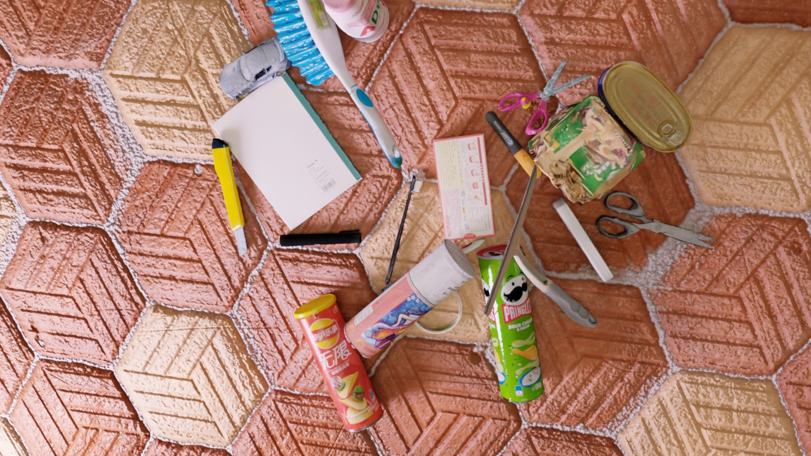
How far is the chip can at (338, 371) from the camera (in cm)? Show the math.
Edge pixels: (311, 300), (369, 426)
Actual size across the line of sight ~ 22.4 cm
Apparent size = sqrt((369 - 311)**2 + (426 - 300)**2) = 139 px
Focal length ~ 580 px
Depth = focal length * actual size / apparent size = 580 * 22.4 / 139 = 93.5 cm
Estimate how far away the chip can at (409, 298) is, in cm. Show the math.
Edge pixels: (353, 345), (465, 254)
Actual size across the line of sight ~ 22.1 cm
Apparent size = sqrt((465 - 353)**2 + (345 - 254)**2) = 144 px
Depth = focal length * actual size / apparent size = 580 * 22.1 / 144 = 89.0 cm
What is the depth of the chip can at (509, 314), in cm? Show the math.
Edge pixels: (500, 245), (525, 402)
Actual size across the line of sight ~ 24.4 cm
Apparent size = sqrt((525 - 500)**2 + (402 - 245)**2) = 159 px
Depth = focal length * actual size / apparent size = 580 * 24.4 / 159 = 89.0 cm
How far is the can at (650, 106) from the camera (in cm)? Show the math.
Edge pixels: (606, 69), (683, 145)
Actual size across the line of sight ~ 15.3 cm
Apparent size = sqrt((683 - 606)**2 + (145 - 69)**2) = 108 px
Depth = focal length * actual size / apparent size = 580 * 15.3 / 108 = 82.2 cm
